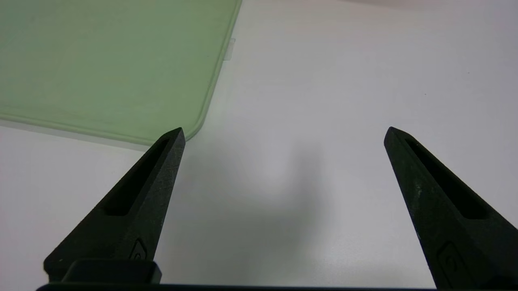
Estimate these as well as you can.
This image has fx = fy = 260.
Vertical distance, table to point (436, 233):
13 cm
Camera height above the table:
21 cm
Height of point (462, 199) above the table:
13 cm
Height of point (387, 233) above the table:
0 cm
